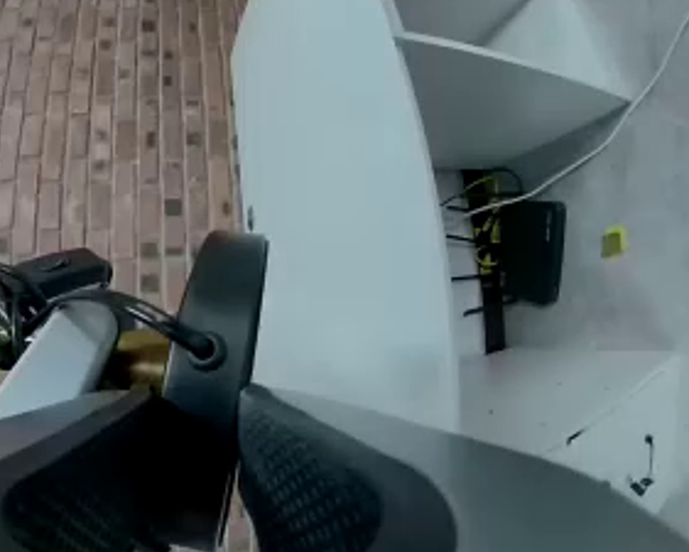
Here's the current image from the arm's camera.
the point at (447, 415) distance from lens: 33.5 cm
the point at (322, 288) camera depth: 53.1 cm
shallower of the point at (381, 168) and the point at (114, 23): The point at (381, 168)
